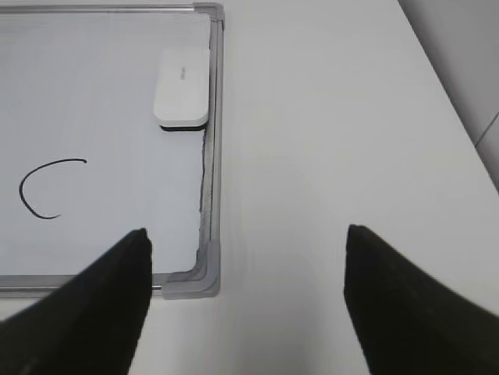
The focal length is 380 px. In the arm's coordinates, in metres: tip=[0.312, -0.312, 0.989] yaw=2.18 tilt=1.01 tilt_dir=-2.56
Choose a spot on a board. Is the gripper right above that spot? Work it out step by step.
Board: pixel (94, 94)
Where the gripper would land: (234, 360)
Offset right in the image ≈ -0.172 m
Offset up in the image ≈ 0.304 m
Image right, in the arm's axes = (cos(yaw), sin(yaw)) = (cos(2.18), sin(2.18)) = (-0.572, 0.820)
Image up, in the arm's axes = (-sin(yaw), cos(yaw)) = (-0.820, -0.572)
Move = offset right * image right + offset up * image up = -0.172 * (-0.572, 0.820) + 0.304 * (-0.820, -0.572) = (-0.151, -0.315) m
New position = tip + move = (0.312, -0.312) + (-0.151, -0.315) = (0.161, -0.627) m
Length of the move = sqrt((-0.151)^2 + (-0.315)^2) = 0.349 m
Lined up (within 0.02 m)? 0.349 >= 0.02, so no
